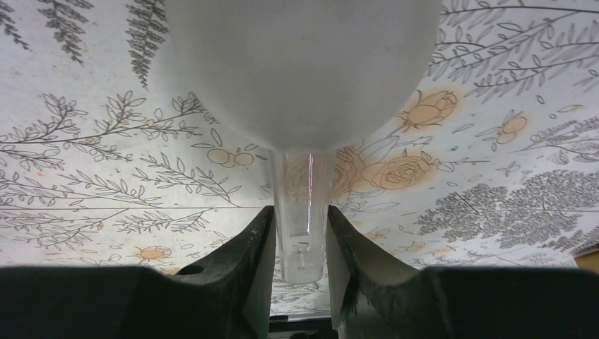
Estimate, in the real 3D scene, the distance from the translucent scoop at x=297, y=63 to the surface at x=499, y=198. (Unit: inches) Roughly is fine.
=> approximately 7 inches
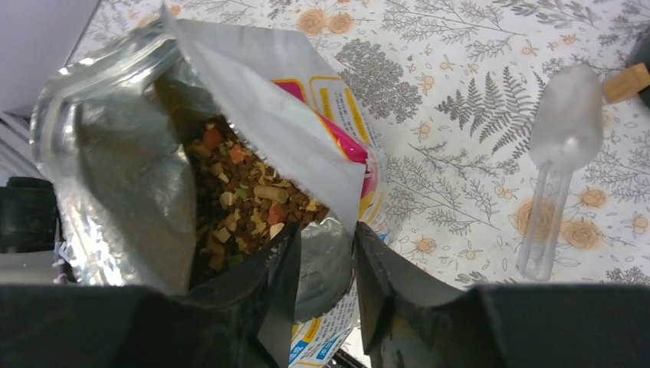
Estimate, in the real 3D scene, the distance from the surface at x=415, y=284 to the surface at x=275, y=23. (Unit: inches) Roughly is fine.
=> approximately 18 inches
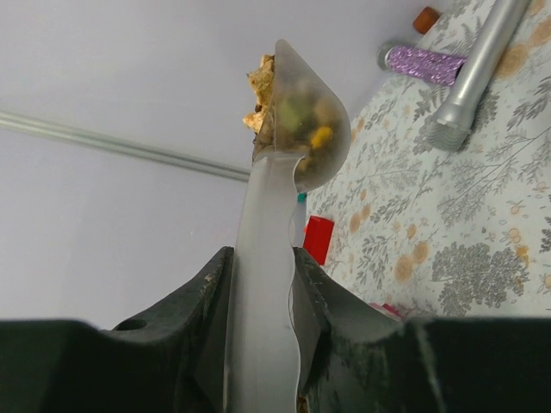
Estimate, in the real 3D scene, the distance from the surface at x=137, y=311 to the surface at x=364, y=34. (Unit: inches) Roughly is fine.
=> approximately 29 inches
